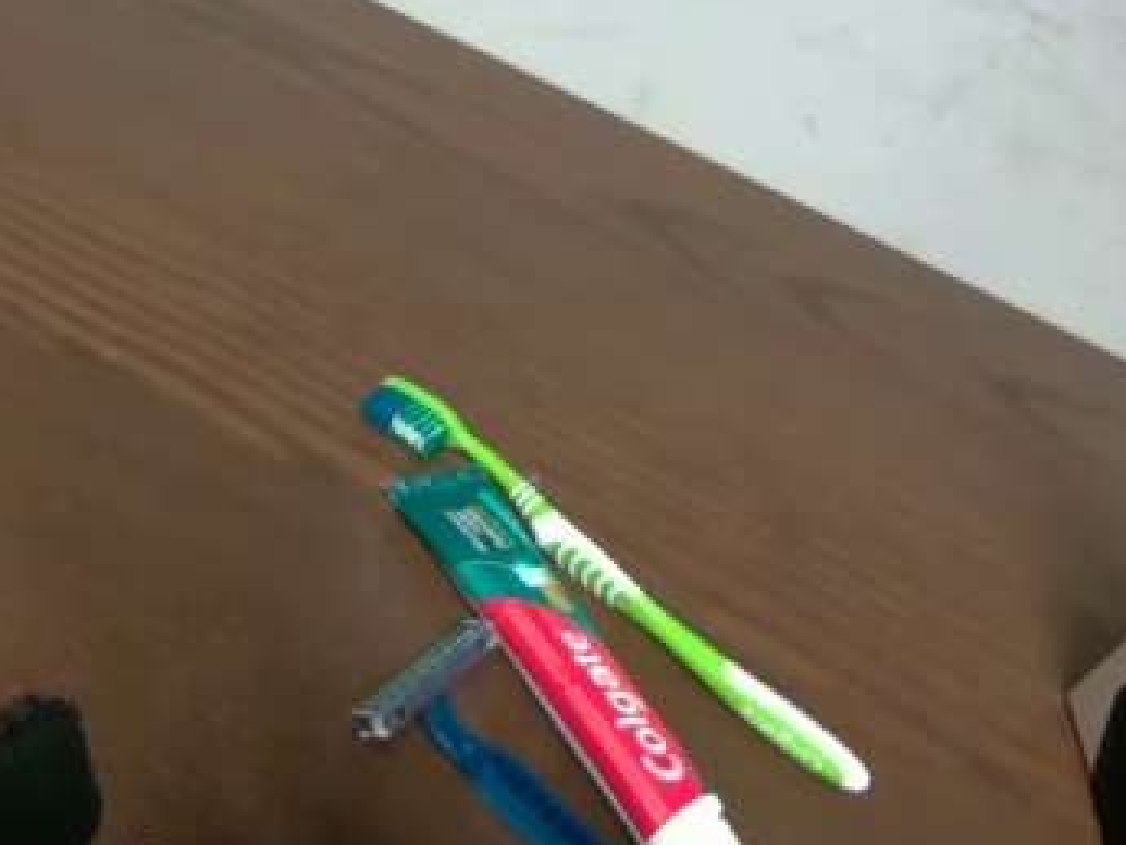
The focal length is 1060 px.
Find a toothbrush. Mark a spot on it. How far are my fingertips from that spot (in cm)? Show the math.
Where the fingertips would meet: at (559, 747), depth ~ 9.5 cm
Toothbrush: at (406, 412), depth ~ 33.1 cm
Ahead = object depth - fingertip depth = 33.1 - 9.5 = 23.6 cm
Right of the fingertips ~ -5.0 cm
Down from the fingertips ~ -2.1 cm
Total distance = sqrt(ahead**2 + right**2 + down**2) = sqrt(23.6**2 + (-5.0)**2 + (-2.1)**2) = 24.2 cm
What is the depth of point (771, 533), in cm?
37.0
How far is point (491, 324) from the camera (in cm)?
40.2
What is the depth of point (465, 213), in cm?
45.5
